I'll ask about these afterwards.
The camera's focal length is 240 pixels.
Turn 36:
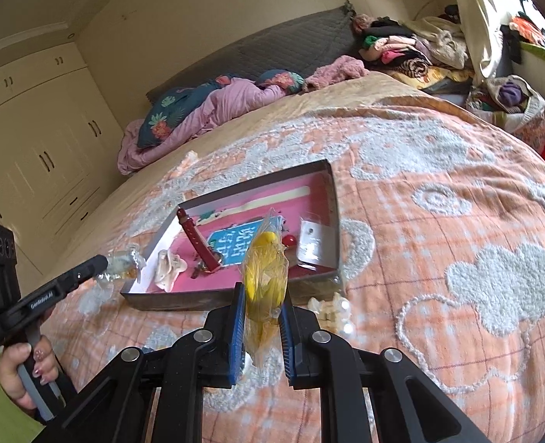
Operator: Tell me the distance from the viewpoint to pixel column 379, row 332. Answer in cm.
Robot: 16.3 cm
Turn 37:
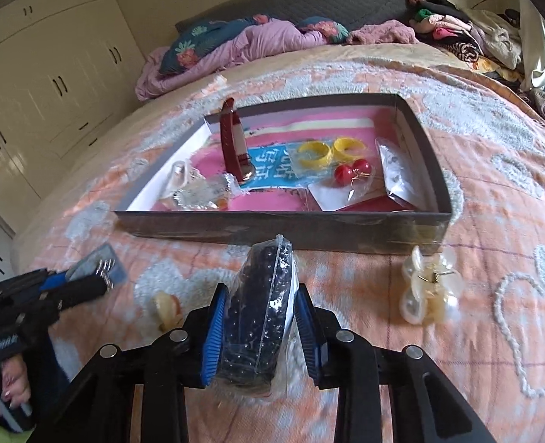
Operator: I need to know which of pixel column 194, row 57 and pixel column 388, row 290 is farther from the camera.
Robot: pixel column 194, row 57
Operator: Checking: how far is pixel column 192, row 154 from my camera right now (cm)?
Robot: 33.5 cm
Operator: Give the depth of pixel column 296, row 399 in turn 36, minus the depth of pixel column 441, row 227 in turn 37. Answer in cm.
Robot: 3.3 cm
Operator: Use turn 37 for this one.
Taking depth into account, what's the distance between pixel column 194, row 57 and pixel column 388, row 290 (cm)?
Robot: 160.4 cm
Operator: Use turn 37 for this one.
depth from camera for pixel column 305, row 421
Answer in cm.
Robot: 9.3 cm
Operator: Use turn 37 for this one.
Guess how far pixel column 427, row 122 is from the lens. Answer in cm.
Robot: 24.8 cm
